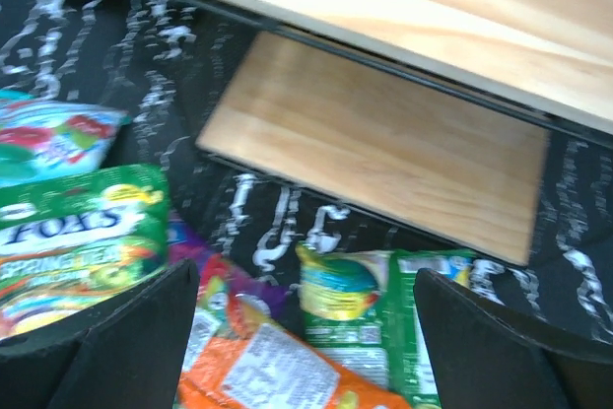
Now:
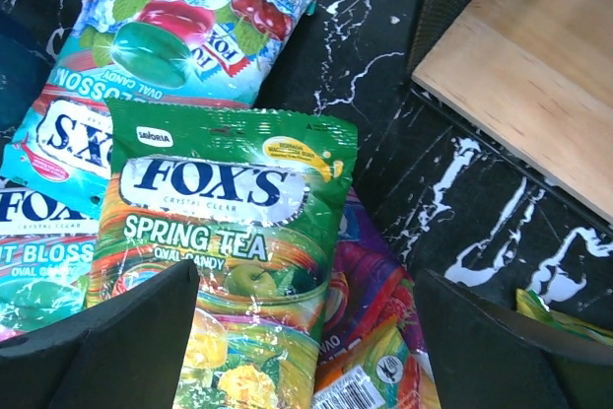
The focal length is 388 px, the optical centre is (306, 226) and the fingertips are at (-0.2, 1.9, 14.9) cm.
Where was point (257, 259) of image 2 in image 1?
[112, 261]
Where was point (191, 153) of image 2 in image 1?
[49, 215]
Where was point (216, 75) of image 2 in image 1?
[61, 165]
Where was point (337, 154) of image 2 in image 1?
[154, 186]
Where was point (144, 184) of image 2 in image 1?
[13, 240]
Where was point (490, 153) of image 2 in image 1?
[261, 178]
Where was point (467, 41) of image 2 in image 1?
[225, 120]
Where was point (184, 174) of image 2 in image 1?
[46, 226]
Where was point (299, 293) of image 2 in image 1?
[146, 274]
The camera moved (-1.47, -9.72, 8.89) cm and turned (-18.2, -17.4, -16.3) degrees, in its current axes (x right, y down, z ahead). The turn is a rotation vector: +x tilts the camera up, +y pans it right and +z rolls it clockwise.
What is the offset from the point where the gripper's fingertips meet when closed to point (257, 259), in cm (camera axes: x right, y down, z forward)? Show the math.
Match in image 1: (112, 261)
Lens distortion: small
Without the rotation = (112, 261) rotated by (18.2, 17.4, 16.3) degrees = (253, 102)
Disparity in y = 102 - 259 = -157 px
Pixels from centre = 102 - 226 = -124 px
Depth = (focal length × move down - pixels from centre × move ahead) / disparity = (388 × (-9.72) - (-124) × 8.89) / (-157) = (-3771.36 - (-1102.36)) / (-157) = -2669 / (-157) = 17.0 cm
Right of the camera = (x - centre x) × depth / focal length = (257 - 306) × 17.0 / 388 = -2.1 cm
Down from the camera = (y - centre y) × depth / focal length = (259 - 226) × 17.0 / 388 = 1.4 cm
Offset = (right, down, depth) - fingertips = (-2.1, 1.4, 17.0) - (-0.2, 1.9, 14.9) = (-1.9, -0.5, 2.1) cm
Between the fingers? no
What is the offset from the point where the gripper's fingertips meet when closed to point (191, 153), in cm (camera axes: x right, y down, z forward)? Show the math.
Match in image 1: (49, 215)
Lens distortion: small
Without the rotation = (49, 215) rotated by (18.2, 17.4, 16.3) degrees = (209, 43)
Disparity in y = 43 - 153 = -110 px
Pixels from centre = 43 - 226 = -183 px
Depth = (focal length × move down - pixels from centre × move ahead) / disparity = (388 × (-9.72) - (-183) × 8.89) / (-110) = (-3771.36 - (-1626.87)) / (-110) = -2144.49 / (-110) = 19.5 cm
Right of the camera = (x - centre x) × depth / focal length = (191 - 306) × 19.5 / 388 = -5.8 cm
Down from the camera = (y - centre y) × depth / focal length = (153 - 226) × 19.5 / 388 = -3.7 cm
Offset = (right, down, depth) - fingertips = (-5.8, -3.7, 19.5) - (-0.2, 1.9, 14.9) = (-5.6, -5.6, 4.6) cm
Between the fingers? no
